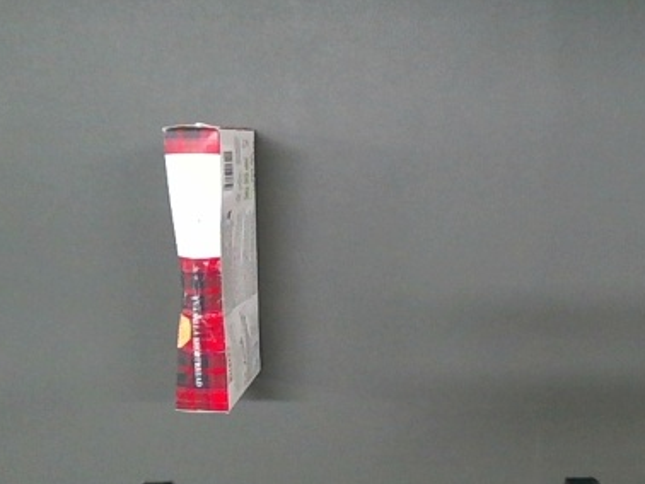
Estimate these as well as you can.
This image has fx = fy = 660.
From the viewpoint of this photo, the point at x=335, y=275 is 22.0 inches away.
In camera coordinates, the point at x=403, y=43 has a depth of 20.6 inches.
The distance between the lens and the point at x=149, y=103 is 21.9 inches.
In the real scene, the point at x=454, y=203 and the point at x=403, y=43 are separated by 5.2 inches, point to point.
